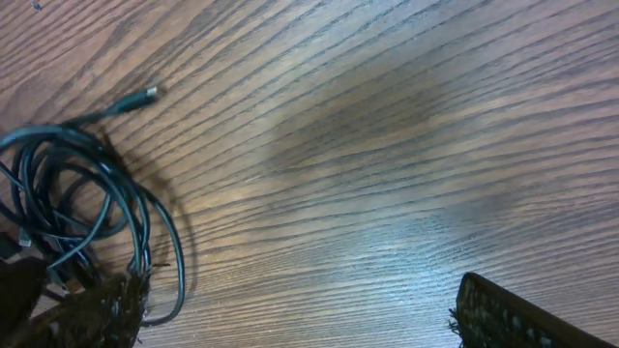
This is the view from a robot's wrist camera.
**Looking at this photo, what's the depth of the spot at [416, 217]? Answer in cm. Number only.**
18.8

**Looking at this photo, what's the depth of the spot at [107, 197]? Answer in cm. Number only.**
22.5

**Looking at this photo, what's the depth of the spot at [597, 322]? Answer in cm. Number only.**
18.4

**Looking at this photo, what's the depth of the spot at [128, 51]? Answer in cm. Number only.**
19.5

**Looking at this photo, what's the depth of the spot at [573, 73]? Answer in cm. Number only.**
14.9

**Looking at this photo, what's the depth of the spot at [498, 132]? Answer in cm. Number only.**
16.4

